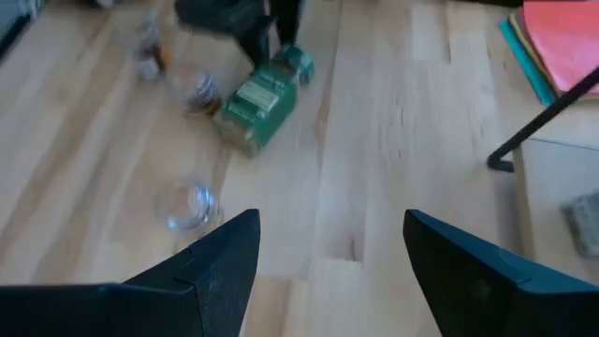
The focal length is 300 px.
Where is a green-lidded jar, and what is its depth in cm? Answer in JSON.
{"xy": [253, 113], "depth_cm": 26.2}
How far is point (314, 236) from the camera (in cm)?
26.0
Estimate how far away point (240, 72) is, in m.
0.332
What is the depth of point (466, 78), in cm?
33.4
